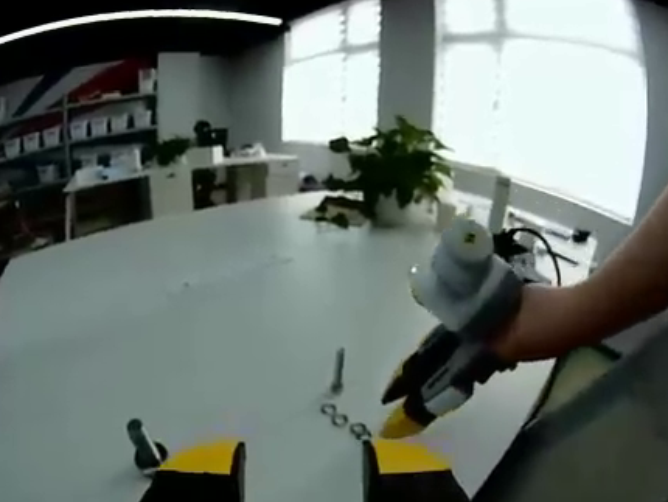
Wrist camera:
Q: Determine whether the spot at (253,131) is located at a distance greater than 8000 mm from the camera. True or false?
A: False.
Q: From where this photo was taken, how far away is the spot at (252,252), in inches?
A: 31.0 in.
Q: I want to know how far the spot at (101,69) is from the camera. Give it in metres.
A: 3.591 m.
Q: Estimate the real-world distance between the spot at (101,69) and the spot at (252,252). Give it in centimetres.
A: 523.2 cm.
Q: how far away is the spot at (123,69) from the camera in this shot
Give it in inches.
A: 150.3 in.
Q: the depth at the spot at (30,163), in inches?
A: 123.6 in.
